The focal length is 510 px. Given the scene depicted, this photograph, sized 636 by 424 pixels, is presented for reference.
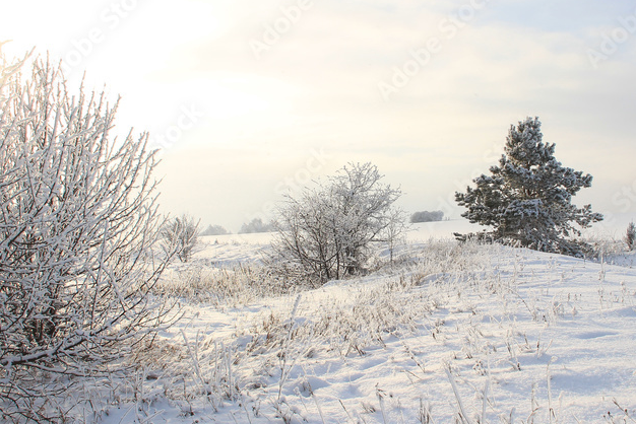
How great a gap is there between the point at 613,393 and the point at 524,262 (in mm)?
8430

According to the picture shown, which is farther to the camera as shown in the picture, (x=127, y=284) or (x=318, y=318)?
(x=318, y=318)

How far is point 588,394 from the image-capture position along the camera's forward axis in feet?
11.7

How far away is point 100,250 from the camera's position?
4.71 metres

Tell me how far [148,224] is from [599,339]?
477cm

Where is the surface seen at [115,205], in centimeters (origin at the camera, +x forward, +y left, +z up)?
(536, 200, 7)

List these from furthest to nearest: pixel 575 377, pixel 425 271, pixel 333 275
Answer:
pixel 333 275
pixel 425 271
pixel 575 377

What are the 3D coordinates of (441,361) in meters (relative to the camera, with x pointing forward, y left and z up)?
(4.84, -1.19, -1.43)

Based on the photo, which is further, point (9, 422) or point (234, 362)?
point (234, 362)

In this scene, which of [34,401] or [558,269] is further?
[558,269]

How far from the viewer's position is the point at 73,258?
439cm

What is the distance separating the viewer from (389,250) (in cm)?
1836

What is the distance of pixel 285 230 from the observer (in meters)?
17.8

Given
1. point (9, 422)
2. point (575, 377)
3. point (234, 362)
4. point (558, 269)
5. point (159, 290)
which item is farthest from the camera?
point (558, 269)

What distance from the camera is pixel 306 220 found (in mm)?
17310

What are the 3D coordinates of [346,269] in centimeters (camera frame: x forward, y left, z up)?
(1758, -104, -197)

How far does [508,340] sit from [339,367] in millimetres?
1768

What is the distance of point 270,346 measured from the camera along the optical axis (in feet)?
22.0

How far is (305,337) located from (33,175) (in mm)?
3828

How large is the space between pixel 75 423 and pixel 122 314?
100 cm

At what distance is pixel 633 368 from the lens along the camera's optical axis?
3.87m

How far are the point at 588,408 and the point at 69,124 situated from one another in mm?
5021

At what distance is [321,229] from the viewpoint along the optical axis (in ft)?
56.9
